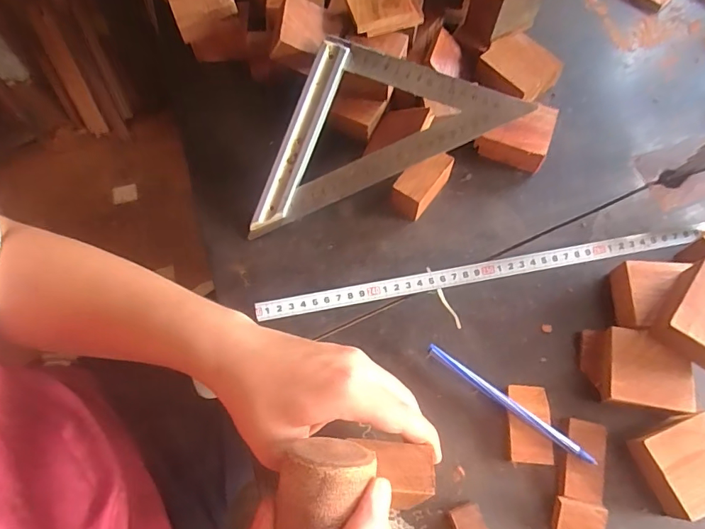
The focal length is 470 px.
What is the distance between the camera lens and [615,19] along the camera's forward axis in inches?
20.53

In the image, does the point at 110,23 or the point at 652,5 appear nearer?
the point at 652,5

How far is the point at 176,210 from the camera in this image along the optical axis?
4.809 feet

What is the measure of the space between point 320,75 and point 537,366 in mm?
302

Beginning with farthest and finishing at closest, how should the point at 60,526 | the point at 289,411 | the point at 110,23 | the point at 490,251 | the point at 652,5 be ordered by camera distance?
1. the point at 110,23
2. the point at 652,5
3. the point at 490,251
4. the point at 60,526
5. the point at 289,411

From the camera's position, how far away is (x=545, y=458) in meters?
0.34

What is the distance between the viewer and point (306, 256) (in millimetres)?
418

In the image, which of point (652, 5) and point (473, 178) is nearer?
point (473, 178)

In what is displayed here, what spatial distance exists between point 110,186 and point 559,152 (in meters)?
1.40

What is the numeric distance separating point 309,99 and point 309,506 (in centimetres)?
31.6

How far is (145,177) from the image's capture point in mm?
1444

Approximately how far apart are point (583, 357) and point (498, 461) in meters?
0.11

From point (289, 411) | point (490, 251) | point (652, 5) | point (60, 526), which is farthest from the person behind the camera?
point (652, 5)

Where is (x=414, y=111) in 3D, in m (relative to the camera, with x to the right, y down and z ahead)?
(0.057, -0.141, 0.439)

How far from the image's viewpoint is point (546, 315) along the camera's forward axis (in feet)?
1.28

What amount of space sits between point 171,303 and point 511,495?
27.5 cm

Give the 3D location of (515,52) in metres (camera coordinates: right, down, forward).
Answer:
(0.160, -0.209, 0.467)

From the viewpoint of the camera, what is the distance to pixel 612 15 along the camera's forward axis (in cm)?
52.4

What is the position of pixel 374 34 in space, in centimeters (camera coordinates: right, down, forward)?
(2.0, -20.9, 43.2)

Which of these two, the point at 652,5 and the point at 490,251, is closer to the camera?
the point at 490,251

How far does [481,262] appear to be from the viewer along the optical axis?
410 millimetres

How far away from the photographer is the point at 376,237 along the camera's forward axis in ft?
1.38

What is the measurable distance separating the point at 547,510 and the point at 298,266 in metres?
0.26
